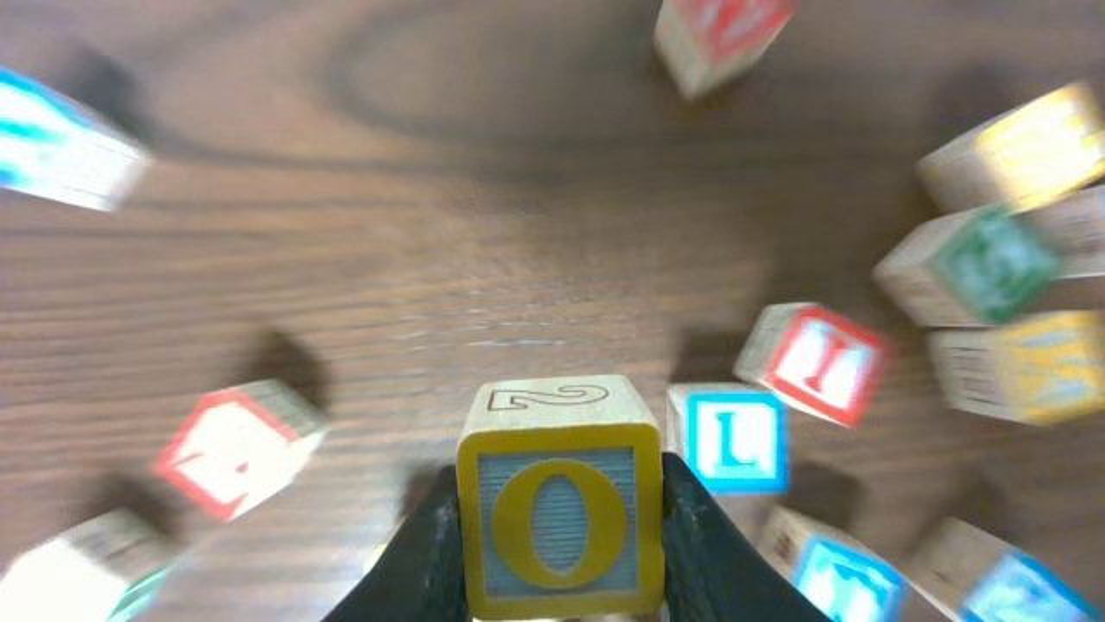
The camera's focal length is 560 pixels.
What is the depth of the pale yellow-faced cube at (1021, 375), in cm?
18.7
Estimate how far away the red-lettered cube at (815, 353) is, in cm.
17.7
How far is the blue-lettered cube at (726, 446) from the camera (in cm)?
17.5
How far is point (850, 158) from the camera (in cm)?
21.2
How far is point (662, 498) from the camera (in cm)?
8.0
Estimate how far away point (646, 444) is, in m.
0.08
